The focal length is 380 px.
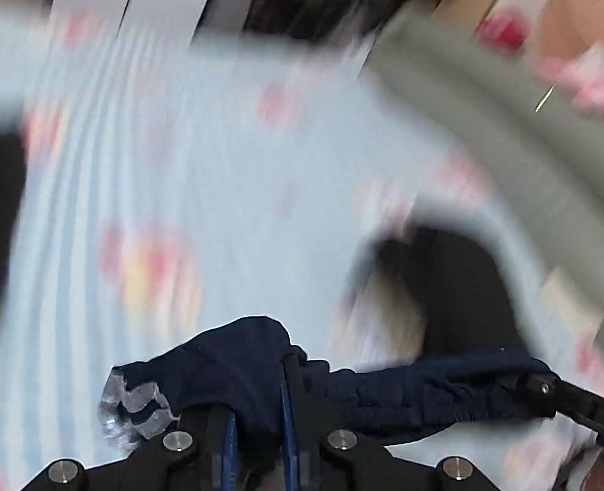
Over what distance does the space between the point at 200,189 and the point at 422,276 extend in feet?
1.035

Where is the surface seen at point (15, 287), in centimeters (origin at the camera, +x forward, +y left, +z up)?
(26.1, 25.0, -3.3)

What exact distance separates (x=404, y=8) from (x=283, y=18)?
74.4 centimetres

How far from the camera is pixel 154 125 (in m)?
0.572

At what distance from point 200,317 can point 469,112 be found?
1.044 meters

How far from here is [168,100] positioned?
662 millimetres

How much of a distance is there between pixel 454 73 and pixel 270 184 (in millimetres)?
894

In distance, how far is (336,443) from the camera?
75mm

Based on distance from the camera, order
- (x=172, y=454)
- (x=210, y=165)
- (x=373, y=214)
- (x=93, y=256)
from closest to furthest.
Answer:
(x=172, y=454) < (x=93, y=256) < (x=210, y=165) < (x=373, y=214)

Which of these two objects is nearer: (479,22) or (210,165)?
(210,165)

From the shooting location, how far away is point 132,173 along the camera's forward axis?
0.442 metres

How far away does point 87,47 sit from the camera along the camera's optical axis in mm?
695

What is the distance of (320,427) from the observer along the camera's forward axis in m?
0.083

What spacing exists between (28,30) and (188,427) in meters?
1.013

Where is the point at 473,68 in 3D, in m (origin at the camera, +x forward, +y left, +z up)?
(1.055, -0.576, 0.586)

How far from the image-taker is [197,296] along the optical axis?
1.204 feet

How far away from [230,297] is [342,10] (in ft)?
6.693

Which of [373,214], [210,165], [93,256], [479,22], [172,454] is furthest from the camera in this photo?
[479,22]

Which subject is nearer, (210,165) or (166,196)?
(166,196)

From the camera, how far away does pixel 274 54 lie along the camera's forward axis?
41.17 inches

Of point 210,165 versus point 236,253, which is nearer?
point 236,253

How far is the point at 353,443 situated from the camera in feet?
0.247

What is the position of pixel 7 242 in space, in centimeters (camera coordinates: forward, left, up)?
(28.2, 28.1, 0.8)
